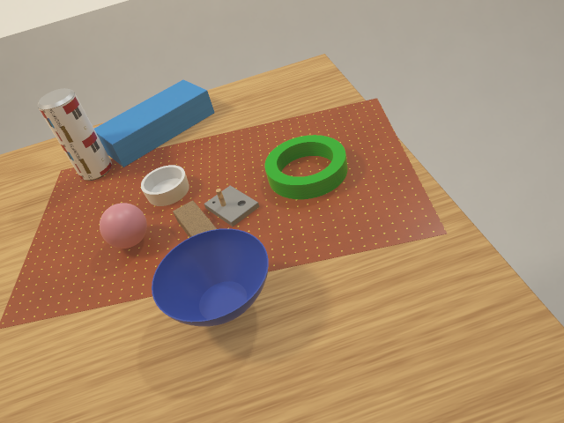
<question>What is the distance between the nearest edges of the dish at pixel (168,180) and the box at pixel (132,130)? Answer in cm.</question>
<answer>8.6 cm.</answer>
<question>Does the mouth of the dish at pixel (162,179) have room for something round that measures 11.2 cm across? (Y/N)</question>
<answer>N.</answer>
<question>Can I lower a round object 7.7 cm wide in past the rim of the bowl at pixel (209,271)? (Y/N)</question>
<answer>Y.</answer>
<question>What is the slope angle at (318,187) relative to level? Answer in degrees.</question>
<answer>90 degrees.</answer>
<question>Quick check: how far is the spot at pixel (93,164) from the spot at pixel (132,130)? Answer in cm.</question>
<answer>7.7 cm.</answer>
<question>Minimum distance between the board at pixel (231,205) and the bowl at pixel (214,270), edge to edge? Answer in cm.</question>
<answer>7.2 cm.</answer>
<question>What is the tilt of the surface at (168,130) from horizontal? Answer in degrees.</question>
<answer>90 degrees.</answer>
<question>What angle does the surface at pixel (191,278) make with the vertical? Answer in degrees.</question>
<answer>40 degrees.</answer>
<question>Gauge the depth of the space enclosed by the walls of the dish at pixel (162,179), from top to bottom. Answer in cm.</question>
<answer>2.0 cm.</answer>
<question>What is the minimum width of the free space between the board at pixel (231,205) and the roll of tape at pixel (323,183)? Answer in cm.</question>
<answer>3.1 cm.</answer>
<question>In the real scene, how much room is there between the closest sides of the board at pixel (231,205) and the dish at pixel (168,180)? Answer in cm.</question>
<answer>4.6 cm.</answer>
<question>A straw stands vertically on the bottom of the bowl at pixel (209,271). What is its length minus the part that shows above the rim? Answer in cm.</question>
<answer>4.8 cm.</answer>
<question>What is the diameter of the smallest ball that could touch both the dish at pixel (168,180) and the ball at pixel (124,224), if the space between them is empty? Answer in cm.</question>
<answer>3.8 cm.</answer>
